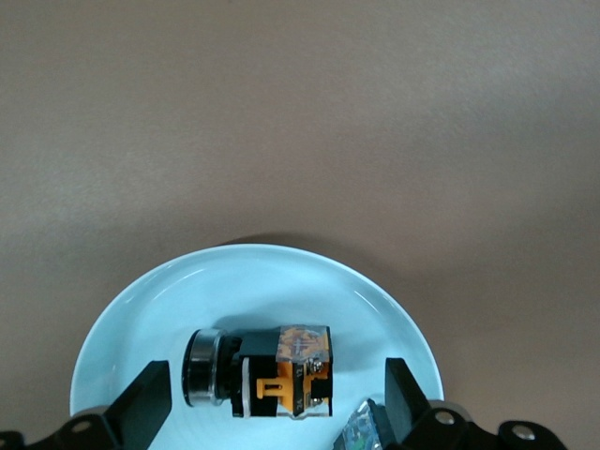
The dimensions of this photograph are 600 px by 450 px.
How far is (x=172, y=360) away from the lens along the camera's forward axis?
0.195m

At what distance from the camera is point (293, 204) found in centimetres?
18.0

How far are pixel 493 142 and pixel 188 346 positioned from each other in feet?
0.567

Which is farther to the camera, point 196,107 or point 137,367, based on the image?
point 137,367

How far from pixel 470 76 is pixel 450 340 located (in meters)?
0.133

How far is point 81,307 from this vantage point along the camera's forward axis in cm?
19.2

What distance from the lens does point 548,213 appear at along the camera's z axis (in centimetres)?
17.9

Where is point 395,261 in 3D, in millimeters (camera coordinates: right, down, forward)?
(47, 16, 185)

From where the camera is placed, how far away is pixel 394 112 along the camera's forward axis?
17.1cm

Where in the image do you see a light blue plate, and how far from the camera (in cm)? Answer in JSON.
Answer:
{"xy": [142, 310], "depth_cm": 18.8}

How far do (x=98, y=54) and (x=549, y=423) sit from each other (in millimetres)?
300

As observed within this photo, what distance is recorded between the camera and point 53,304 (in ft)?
0.627

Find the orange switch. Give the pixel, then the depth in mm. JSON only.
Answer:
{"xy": [267, 372], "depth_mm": 159}

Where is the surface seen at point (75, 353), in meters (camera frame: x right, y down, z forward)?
(-0.124, 0.068, 0.197)

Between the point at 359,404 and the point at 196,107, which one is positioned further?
the point at 359,404

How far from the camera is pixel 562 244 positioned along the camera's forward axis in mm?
181

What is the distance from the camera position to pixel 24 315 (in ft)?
0.631

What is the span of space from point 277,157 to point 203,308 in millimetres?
87
